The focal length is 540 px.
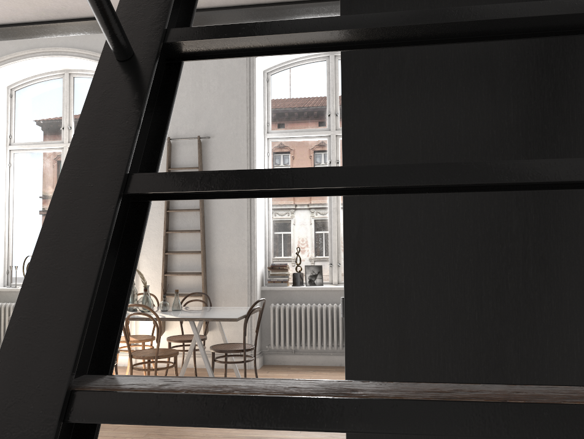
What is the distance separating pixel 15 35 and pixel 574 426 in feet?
10.1

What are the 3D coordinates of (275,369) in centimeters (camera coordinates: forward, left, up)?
(637, 19, -176)

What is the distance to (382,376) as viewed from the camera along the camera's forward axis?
1146mm

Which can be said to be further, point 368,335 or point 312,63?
point 312,63

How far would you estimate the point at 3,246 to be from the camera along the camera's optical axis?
7.49 meters

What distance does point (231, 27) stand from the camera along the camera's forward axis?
2.38ft

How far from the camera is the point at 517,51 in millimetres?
1151

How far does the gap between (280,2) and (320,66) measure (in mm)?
4690

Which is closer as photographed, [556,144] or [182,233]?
[556,144]

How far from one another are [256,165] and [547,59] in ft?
18.2

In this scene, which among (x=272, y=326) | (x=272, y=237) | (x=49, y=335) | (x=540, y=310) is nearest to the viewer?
(x=49, y=335)

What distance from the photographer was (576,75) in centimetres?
113

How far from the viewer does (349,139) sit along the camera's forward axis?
119 cm

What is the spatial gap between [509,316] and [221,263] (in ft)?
18.4

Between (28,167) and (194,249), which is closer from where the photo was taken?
(194,249)

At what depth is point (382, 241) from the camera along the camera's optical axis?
1.16m

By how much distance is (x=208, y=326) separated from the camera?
6522 mm

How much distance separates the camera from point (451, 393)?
0.47m

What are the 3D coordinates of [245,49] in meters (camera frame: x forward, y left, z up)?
(0.78, 0.07, 0.24)

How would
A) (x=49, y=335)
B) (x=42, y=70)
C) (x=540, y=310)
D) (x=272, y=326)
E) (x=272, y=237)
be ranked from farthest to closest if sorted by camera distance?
(x=42, y=70) > (x=272, y=237) > (x=272, y=326) > (x=540, y=310) > (x=49, y=335)

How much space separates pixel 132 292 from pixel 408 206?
4789mm

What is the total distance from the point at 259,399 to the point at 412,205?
30.5 inches

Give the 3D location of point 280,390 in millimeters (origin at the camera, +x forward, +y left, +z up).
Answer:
(485, 10, -153)
